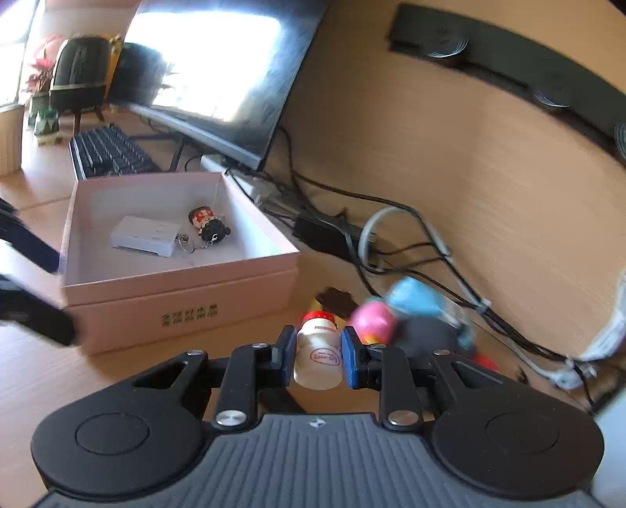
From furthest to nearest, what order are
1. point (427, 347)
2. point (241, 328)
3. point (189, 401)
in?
point (241, 328) > point (427, 347) > point (189, 401)

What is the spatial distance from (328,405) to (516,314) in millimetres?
279

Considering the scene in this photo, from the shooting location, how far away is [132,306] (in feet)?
0.573

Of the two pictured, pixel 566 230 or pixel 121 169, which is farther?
pixel 121 169

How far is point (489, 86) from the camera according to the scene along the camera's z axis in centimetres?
26.7

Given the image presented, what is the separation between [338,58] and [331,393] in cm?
45.0

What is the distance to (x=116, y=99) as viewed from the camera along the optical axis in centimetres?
56.5

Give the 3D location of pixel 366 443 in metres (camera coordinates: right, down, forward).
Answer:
(0.009, 0.035, 0.049)

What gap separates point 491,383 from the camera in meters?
0.068

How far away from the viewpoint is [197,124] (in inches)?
15.52

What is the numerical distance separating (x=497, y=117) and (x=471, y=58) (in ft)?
0.268

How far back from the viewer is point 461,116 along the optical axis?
0.303 meters

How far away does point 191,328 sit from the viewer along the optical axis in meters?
0.220

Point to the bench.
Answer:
(47, 375)

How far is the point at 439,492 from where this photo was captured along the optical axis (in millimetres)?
35

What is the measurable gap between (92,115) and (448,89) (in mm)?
1038

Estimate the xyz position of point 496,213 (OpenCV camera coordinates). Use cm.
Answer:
(22.0, -6.2, 31.2)

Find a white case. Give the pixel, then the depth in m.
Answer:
(147,237), 0.278 m

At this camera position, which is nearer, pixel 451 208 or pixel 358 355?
pixel 358 355
